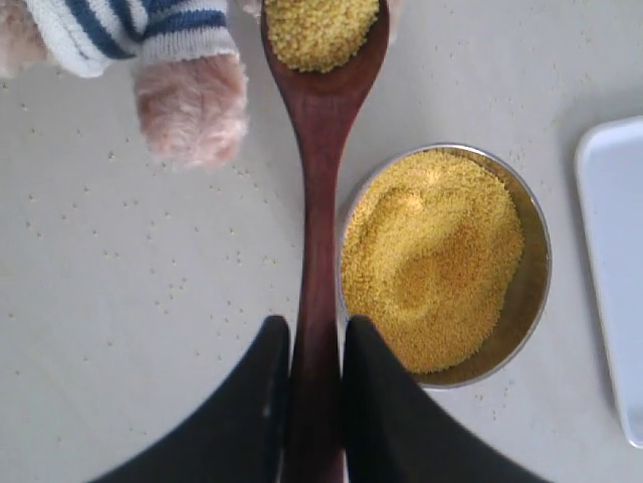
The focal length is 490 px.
**Question:** Tell me whether the spot at (469, 207) is closer to the camera than the spot at (617, 20). Reply YES or NO.
**Answer:** YES

**Question:** Please estimate how far the spot at (25, 116) lies from the spot at (368, 266). Round it.
**Answer:** 8 inches

**Question:** What distance is the spot at (31, 364) from the camera at? Round it.
**Answer:** 11 inches

